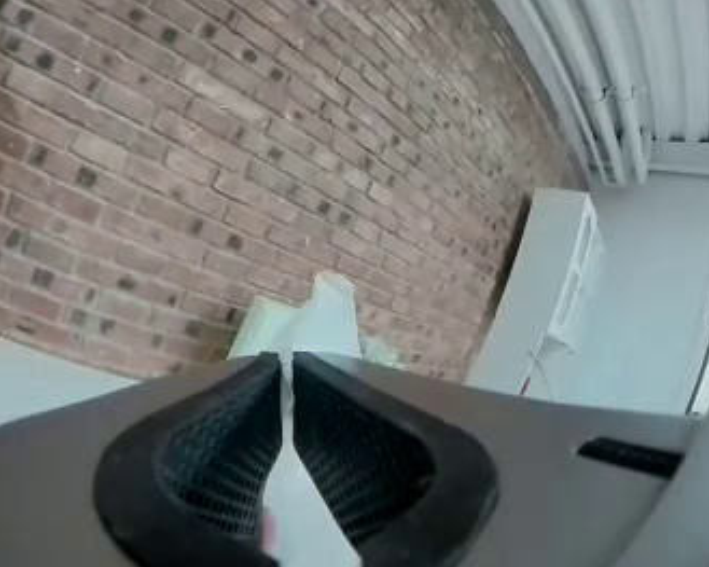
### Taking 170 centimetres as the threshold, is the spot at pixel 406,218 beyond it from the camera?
nope

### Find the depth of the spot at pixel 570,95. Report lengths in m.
It's about 1.595 metres away.

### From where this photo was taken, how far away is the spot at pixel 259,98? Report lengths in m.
0.646 metres.

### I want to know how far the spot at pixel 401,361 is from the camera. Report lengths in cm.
Its depth is about 132.8 centimetres.

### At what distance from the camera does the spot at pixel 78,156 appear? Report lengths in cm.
The depth is 45.1 centimetres.

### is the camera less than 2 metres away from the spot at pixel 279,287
yep

